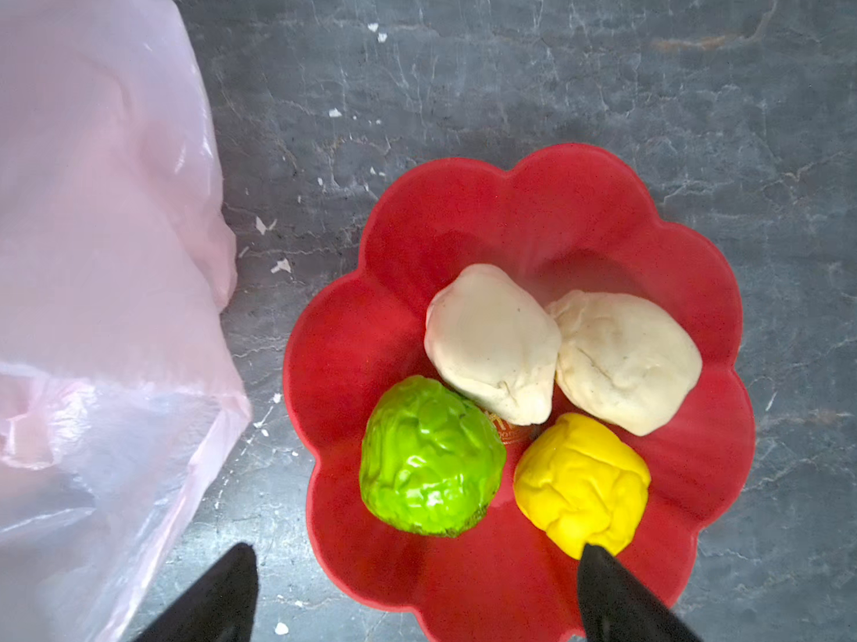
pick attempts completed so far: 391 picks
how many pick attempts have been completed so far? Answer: 391 picks have been completed so far.
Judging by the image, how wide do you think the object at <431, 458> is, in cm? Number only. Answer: 6.8
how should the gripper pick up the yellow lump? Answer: close gently around its sides and lift it straight up, since it might be soft enough to squash.
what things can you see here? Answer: a red flower-shaped bowl holding two off-white lumps, a shiny green lump and a yellow lump, with a pale pink plastic bag beside it on a dark surface.
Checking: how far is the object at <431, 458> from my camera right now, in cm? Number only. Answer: 17.1
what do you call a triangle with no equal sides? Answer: a triangle with no equal sides is called scalene.
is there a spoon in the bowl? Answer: no, there isn't one
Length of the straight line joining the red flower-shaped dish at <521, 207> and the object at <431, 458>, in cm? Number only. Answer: 13.5
